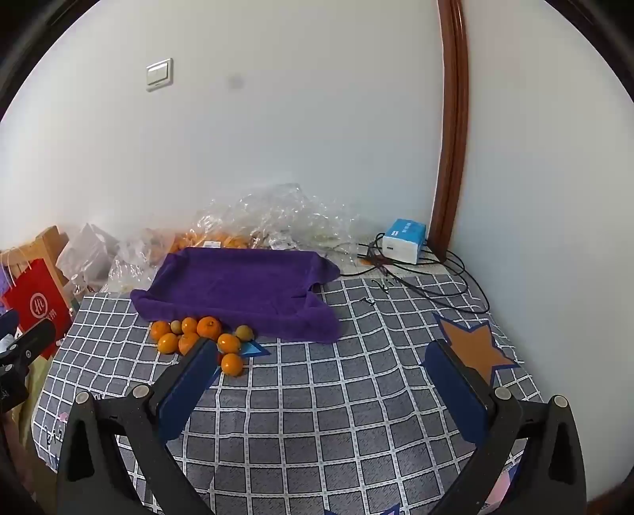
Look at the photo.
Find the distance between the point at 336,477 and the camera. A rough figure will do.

8in

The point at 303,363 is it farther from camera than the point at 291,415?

yes

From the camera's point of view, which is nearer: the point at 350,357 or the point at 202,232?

the point at 350,357

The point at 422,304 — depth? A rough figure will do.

17in

